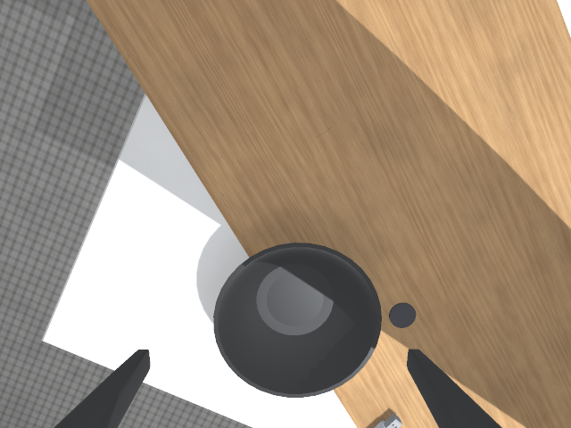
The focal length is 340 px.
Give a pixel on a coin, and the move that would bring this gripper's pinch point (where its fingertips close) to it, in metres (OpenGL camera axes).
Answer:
(402, 315), offset (0.097, -0.031, -0.153)

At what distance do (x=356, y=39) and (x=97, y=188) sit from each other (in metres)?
0.958

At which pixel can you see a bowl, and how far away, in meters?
[297, 320], 0.269 meters

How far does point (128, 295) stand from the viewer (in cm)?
26.6

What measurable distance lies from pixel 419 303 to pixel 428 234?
0.188 ft

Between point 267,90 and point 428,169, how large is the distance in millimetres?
132

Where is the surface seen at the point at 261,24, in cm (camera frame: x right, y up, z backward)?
(-1.6, 12.9, -23.1)

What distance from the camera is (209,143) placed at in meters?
0.245

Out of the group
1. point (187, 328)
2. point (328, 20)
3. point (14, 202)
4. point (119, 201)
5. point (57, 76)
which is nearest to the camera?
point (328, 20)

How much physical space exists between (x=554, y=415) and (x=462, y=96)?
0.944 ft

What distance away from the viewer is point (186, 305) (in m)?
0.269

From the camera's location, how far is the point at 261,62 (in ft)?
0.772

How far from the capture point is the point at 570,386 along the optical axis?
11.53 inches

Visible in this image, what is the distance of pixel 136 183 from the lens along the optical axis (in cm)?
25.0

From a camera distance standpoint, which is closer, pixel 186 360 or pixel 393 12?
pixel 393 12

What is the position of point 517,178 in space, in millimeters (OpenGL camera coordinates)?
(175, 27, -256)

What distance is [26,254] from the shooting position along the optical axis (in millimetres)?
1016

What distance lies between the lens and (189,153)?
0.246 m

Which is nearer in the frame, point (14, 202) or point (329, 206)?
point (329, 206)
